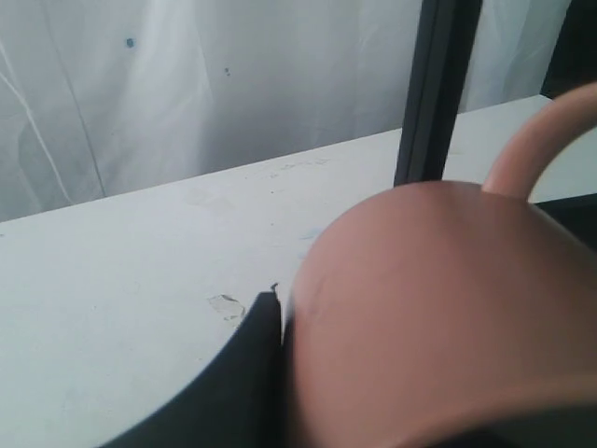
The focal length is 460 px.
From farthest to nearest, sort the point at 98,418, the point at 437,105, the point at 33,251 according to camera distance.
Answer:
1. the point at 33,251
2. the point at 98,418
3. the point at 437,105

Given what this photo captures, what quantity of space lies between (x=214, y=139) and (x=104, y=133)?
0.149m

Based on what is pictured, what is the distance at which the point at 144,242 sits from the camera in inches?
20.19

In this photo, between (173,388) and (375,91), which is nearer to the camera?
(173,388)

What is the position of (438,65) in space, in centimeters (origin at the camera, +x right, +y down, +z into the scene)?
(4.7, -4.5, 15.2)

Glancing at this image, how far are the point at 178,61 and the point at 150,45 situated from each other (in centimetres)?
3.9

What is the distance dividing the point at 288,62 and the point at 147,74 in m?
0.195

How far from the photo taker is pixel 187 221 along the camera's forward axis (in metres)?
0.543

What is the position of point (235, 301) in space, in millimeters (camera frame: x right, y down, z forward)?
(-59, 95, 442)

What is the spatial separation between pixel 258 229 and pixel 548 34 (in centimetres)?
66.1

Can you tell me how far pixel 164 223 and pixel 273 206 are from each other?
0.430 ft

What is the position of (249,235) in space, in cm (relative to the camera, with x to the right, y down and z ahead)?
(-5.4, 3.7, 52.3)

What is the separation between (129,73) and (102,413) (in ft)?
1.319

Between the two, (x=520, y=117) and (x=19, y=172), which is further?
(x=520, y=117)

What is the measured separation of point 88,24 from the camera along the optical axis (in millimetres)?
534

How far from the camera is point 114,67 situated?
1.871ft

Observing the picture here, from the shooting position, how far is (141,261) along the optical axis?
48.8 cm

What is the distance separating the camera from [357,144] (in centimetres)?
68.7

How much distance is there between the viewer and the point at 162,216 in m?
0.553

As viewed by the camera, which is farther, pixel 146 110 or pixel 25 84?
pixel 146 110

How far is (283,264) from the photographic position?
1.592ft

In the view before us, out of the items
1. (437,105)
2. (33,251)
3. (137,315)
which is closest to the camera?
(437,105)

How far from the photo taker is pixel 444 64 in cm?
15.0
